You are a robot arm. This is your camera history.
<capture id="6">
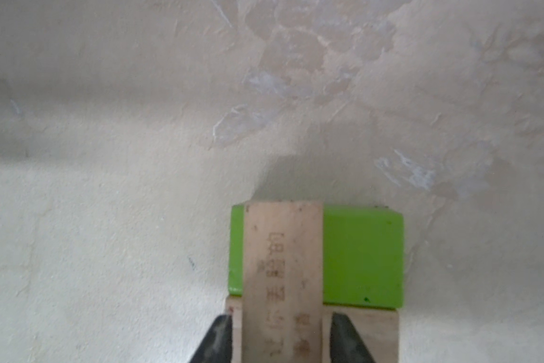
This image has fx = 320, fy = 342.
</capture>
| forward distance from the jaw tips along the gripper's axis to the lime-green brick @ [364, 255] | 21 mm. |
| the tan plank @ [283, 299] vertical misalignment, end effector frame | Up by 10 mm. |
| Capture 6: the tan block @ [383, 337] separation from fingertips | 37 mm. |
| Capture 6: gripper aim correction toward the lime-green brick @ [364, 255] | Right by 29 mm and up by 10 mm. |
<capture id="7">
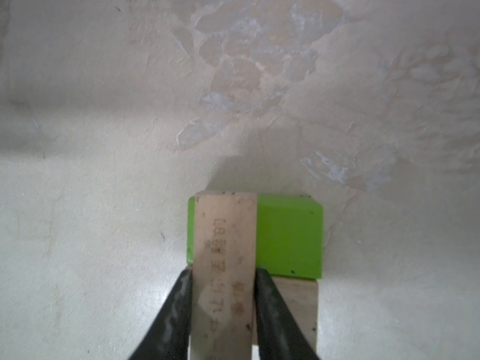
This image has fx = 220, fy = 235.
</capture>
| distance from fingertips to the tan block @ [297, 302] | 33 mm. |
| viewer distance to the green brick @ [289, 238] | 97 mm. |
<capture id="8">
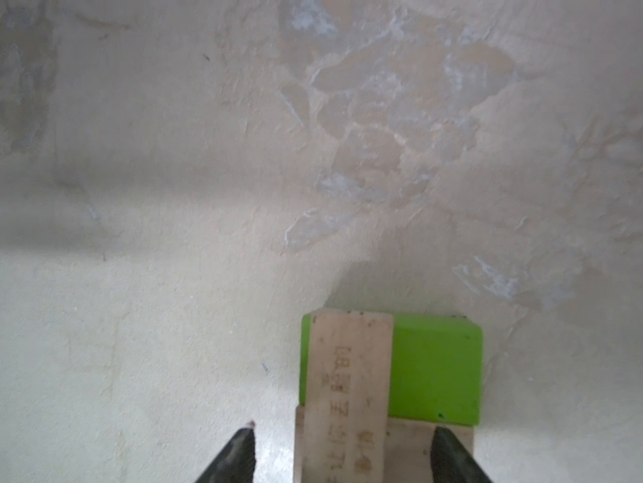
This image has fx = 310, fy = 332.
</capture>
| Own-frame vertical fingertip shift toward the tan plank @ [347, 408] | Up. |
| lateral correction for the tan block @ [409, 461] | Right. |
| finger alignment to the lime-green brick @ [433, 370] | Right by 30 mm and up by 16 mm. |
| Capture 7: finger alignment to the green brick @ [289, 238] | Right by 29 mm and up by 15 mm. |
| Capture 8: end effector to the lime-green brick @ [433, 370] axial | 15 mm. |
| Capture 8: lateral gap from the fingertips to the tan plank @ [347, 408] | Right by 2 mm. |
